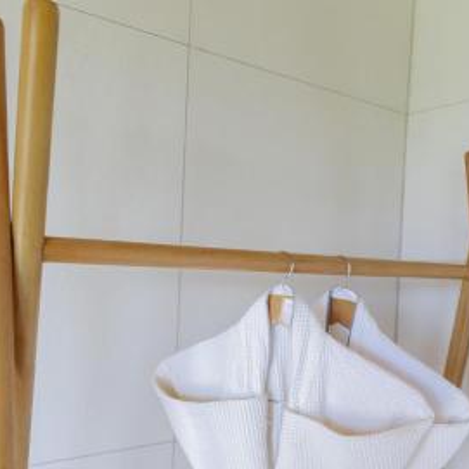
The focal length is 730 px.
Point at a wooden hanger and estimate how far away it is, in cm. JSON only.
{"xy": [341, 303], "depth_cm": 144.0}
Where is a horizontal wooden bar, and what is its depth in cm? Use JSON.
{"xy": [237, 258], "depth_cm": 125.6}
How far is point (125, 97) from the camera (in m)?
1.565
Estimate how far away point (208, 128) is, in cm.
169.7
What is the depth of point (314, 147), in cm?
190.4
